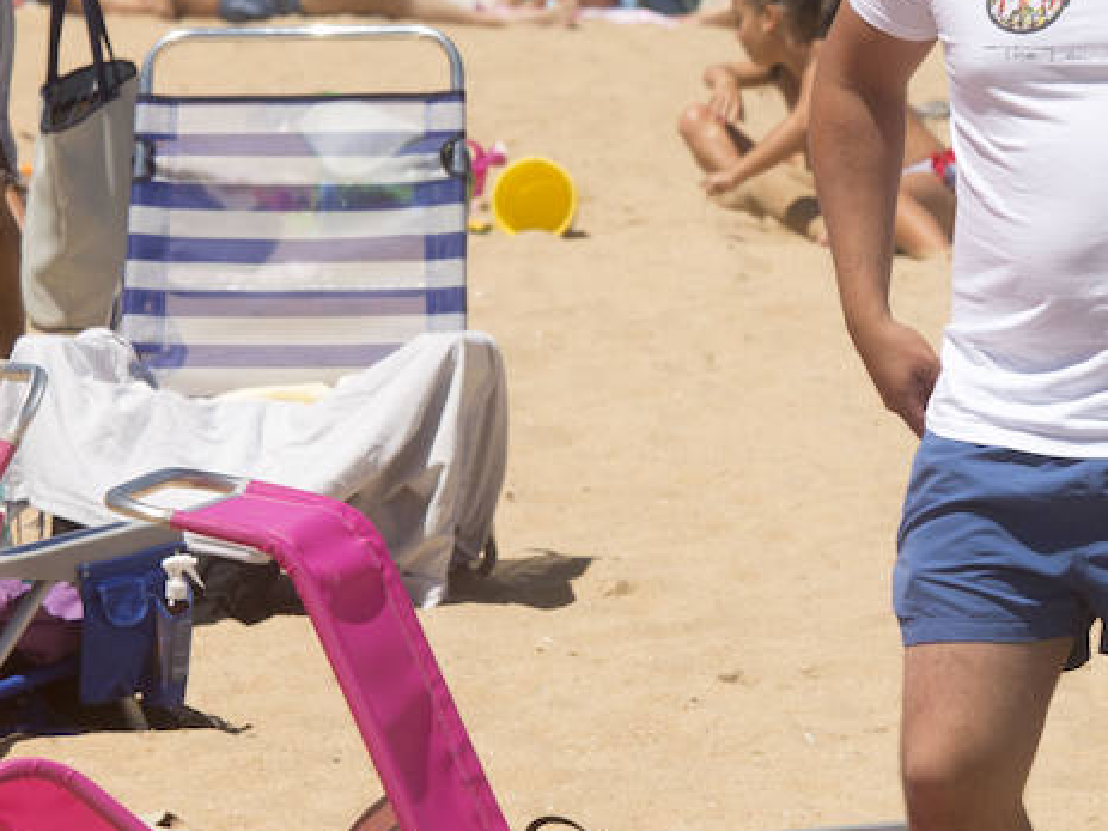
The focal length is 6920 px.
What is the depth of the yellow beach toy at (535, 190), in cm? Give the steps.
Edges: (480, 197), (579, 197)
Actual span ~ 30.0 cm
Span in pixels = 579 - 480 = 99 px
Depth = focal length * actual span / span in pixels = 6920 * 30.0 / 99 = 2097.0 cm
